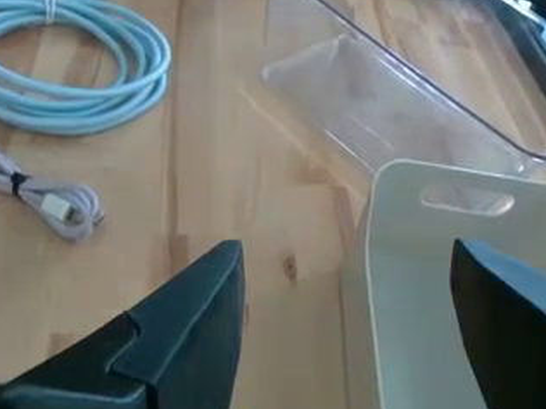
Does this frame include the bin? Answer yes or no.
=> yes
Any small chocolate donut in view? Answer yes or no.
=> no
